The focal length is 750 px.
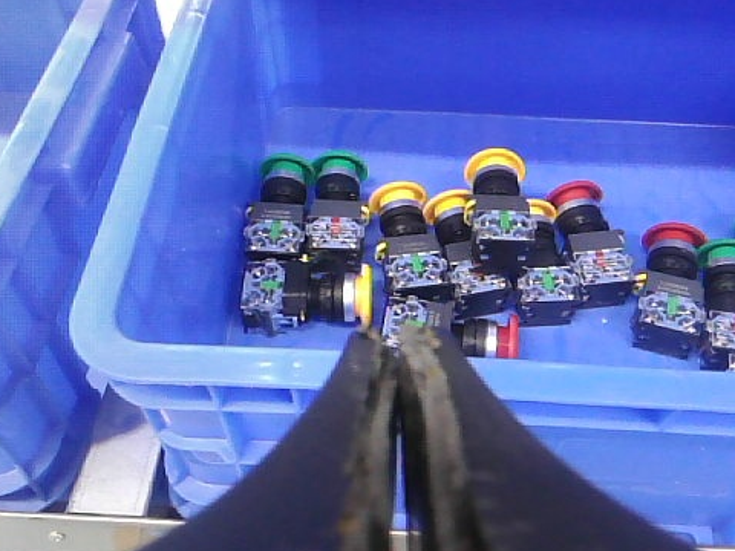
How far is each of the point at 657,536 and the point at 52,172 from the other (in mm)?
329

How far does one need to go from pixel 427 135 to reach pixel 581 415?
313 mm

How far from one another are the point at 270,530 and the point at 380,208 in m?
0.42

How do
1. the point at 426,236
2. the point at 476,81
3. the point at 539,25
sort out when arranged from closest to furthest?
1. the point at 426,236
2. the point at 539,25
3. the point at 476,81

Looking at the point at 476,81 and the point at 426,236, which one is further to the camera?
the point at 476,81

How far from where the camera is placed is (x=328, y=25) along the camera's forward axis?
0.50 metres

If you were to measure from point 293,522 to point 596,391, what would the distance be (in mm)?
210

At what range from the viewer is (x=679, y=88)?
525 mm

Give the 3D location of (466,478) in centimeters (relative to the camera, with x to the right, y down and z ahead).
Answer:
(0.9, 1.9, 7.3)

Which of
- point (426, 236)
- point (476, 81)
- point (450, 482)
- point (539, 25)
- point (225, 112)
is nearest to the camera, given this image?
point (450, 482)

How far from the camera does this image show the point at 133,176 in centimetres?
31.0

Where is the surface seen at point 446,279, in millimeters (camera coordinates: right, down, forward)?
(46, 2, 436)

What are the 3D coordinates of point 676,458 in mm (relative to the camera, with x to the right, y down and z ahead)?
(123, 72, 306)

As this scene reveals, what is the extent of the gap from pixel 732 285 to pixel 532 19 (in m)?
0.21

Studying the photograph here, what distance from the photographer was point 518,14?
48.2 centimetres

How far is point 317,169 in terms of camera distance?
49.2 centimetres

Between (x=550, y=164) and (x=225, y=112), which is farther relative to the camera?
(x=550, y=164)

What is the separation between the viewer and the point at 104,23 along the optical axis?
14.86 inches

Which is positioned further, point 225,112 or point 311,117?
point 311,117

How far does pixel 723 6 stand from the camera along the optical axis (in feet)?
1.54

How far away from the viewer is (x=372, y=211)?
0.48m

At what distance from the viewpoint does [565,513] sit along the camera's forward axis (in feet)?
0.22

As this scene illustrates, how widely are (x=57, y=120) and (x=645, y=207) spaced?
0.37 metres
